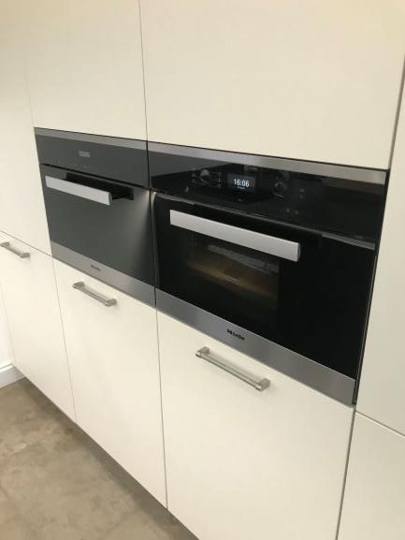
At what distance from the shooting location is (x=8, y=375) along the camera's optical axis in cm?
242

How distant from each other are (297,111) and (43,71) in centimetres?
92

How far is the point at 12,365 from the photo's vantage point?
2.42 m

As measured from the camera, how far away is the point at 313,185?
0.82m

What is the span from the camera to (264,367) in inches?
40.4

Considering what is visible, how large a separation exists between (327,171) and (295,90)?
0.15m

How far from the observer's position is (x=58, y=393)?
201 centimetres

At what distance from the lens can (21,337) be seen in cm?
215

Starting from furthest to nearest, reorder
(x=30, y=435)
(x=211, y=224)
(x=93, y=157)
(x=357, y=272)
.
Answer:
(x=30, y=435) > (x=93, y=157) > (x=211, y=224) > (x=357, y=272)

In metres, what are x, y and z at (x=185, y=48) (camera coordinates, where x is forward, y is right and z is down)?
(0.95, -0.03, -0.45)

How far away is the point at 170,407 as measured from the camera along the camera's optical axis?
1360mm

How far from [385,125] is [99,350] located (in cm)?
120

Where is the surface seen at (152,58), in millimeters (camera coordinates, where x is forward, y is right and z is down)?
(1026, -111, -468)

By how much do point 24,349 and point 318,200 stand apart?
1.76 m

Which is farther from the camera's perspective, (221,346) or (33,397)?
(33,397)

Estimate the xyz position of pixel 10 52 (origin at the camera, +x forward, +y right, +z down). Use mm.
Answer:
(1504, -622, -705)

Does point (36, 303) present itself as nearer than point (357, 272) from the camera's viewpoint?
No

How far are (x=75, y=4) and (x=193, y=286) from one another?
77cm

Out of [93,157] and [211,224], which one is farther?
[93,157]

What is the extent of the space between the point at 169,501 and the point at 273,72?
1331 millimetres

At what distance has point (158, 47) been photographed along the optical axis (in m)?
1.00

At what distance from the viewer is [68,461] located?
1.95m

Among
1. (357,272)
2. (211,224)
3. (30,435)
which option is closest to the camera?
(357,272)
